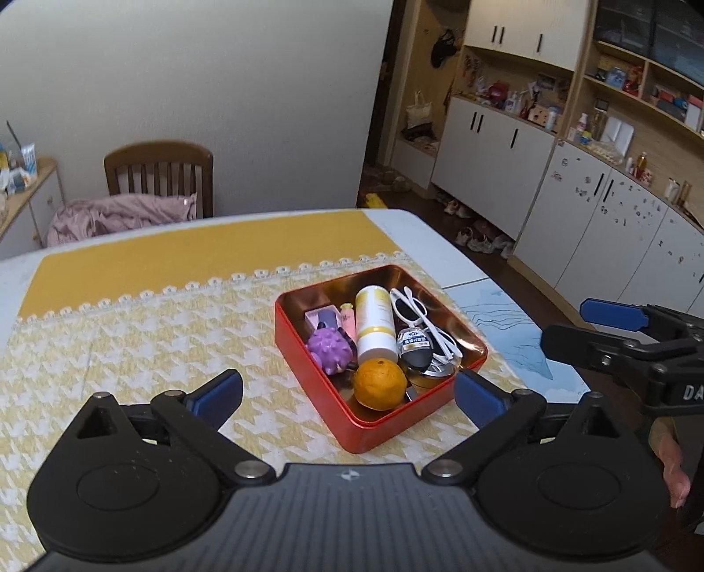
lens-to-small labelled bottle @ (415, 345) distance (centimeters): 35.4
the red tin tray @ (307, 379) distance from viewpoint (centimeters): 32.4
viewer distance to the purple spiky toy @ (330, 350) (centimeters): 33.3
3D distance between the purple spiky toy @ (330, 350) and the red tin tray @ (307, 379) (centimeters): 3.8
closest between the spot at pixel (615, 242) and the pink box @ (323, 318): pink box @ (323, 318)
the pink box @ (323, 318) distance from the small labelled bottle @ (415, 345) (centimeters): 11.7
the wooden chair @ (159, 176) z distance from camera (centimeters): 98.3
